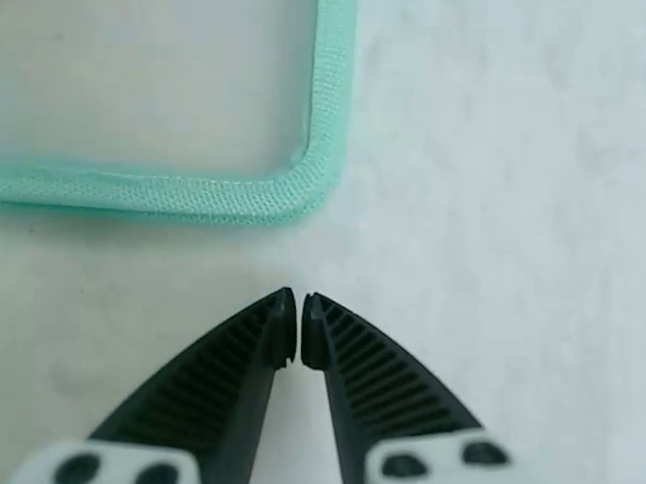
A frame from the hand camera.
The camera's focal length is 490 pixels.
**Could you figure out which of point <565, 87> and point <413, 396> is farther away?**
The farther one is point <565, 87>.

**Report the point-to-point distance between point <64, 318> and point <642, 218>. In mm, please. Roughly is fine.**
Around 203 millimetres.

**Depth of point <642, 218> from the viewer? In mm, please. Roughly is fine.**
Somewhere near 176 millimetres.

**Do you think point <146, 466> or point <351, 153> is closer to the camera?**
Pretty sure it's point <146, 466>.

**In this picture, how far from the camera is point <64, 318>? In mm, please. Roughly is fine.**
About 165 millimetres from the camera.

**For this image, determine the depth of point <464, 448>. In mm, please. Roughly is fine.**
I'd say 80 millimetres.

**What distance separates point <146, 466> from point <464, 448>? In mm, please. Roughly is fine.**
The distance is about 50 millimetres.

